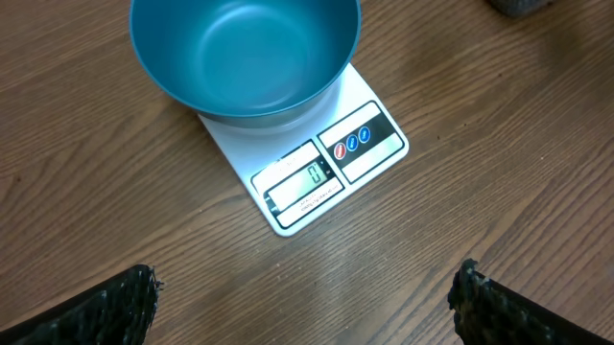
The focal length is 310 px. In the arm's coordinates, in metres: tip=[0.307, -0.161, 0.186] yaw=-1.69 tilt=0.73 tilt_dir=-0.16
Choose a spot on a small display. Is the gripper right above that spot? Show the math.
Small display: at (310, 177)
Spot straight below the gripper: (298, 269)
Gap right in the image ≈ 0.010 m
Gap up in the image ≈ 0.080 m
Image right, in the arm's axes = (cos(yaw), sin(yaw)) = (cos(-1.69), sin(-1.69)) = (-0.119, -0.993)
Image up, in the arm's axes = (-sin(yaw), cos(yaw)) = (0.993, -0.119)
Move = gap right × image right + gap up × image up = 0.010 × (-0.119, -0.993) + 0.080 × (0.993, -0.119) = (0.078, -0.019) m
New position = tip + move = (0.307, -0.161) + (0.078, -0.019) = (0.385, -0.180) m
Distance to move = √(0.078² + (-0.019)²) = 0.080 m
Lined up (within 0.02 m)? 0.080 ≥ 0.02, so no
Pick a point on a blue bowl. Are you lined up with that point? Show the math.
Blue bowl: at (244, 57)
Spot straight below the gripper: (298, 269)
Gap right in the image ≈ -0.054 m
Gap up in the image ≈ 0.187 m
Image right, in the arm's axes = (cos(yaw), sin(yaw)) = (cos(-1.69), sin(-1.69)) = (-0.119, -0.993)
Image up, in the arm's axes = (-sin(yaw), cos(yaw)) = (0.993, -0.119)
Move = gap right × image right + gap up × image up = -0.054 × (-0.119, -0.993) + 0.187 × (0.993, -0.119) = (0.192, 0.031) m
New position = tip + move = (0.307, -0.161) + (0.192, 0.031) = (0.499, -0.130) m
Distance to move = √(0.192² + 0.031²) = 0.194 m
Lined up (within 0.02 m)? 0.194 ≥ 0.02, so no
